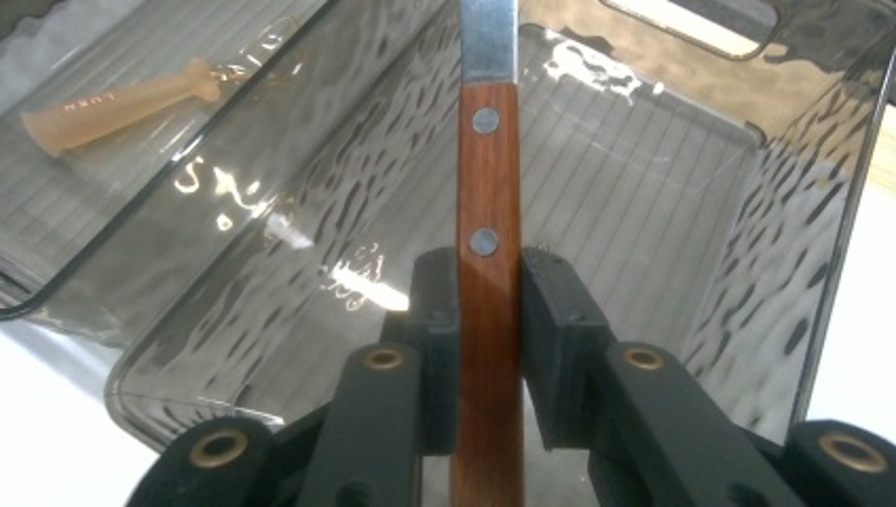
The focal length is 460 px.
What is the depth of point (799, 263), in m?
0.150
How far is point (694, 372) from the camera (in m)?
0.180
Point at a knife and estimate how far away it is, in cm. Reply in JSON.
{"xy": [487, 191], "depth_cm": 8.6}
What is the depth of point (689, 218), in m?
0.224
